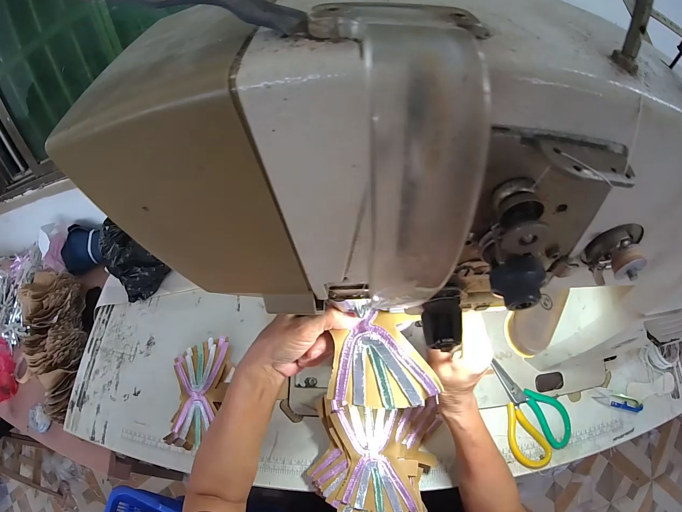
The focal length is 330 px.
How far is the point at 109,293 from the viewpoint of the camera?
1.812 feet

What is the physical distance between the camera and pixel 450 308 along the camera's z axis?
15.7 centimetres

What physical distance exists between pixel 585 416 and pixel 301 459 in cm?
42.3

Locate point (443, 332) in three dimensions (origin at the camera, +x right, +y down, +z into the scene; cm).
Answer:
(5.1, 3.8, 15.5)

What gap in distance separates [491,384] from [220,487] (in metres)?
0.377

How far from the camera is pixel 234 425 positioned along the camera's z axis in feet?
0.938

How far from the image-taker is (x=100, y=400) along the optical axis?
0.418 meters

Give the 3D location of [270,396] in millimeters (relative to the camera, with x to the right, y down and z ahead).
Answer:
(-69, 140, 302)

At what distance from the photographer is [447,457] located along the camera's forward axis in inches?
13.96

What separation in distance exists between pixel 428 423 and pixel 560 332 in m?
0.205

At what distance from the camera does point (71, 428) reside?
37.6 cm

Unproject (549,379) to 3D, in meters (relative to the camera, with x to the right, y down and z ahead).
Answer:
(0.317, 0.181, 0.397)

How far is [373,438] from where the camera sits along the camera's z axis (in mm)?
352

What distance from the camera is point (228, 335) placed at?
0.488 meters

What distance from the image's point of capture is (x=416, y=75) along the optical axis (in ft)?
0.209
